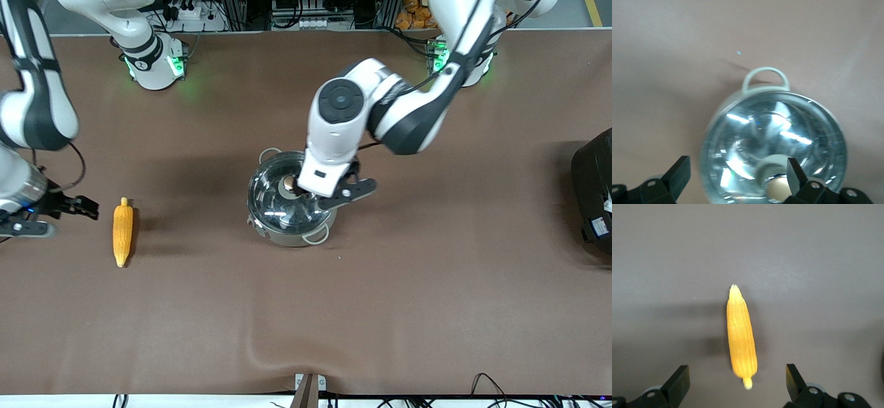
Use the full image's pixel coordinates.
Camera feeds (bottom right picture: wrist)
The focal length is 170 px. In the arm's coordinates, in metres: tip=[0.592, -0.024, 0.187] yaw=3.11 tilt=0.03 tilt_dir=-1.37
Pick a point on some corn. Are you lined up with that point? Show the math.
Corn: pixel (741, 334)
Going straight down, the gripper lands at: (742, 333)
Offset right in the image: about -0.003 m
Offset up in the image: about -0.002 m
Image right, in the arm's axes = (cos(yaw), sin(yaw)) = (cos(3.11), sin(3.11)) = (-1.000, 0.032)
Image up, in the arm's axes = (-sin(yaw), cos(yaw)) = (-0.032, -1.000)
Move = offset right * image right + offset up * image up = -0.003 * (-1.000, 0.032) + (-0.002) * (-0.032, -1.000) = (0.003, 0.002) m
New position = tip + move = (0.592, -0.024) + (0.003, 0.002) = (0.595, -0.022) m
Length of the move = sqrt(0.003^2 + 0.002^2) = 0.004 m
Lined up (within 0.02 m)? 0.004 < 0.02, so yes
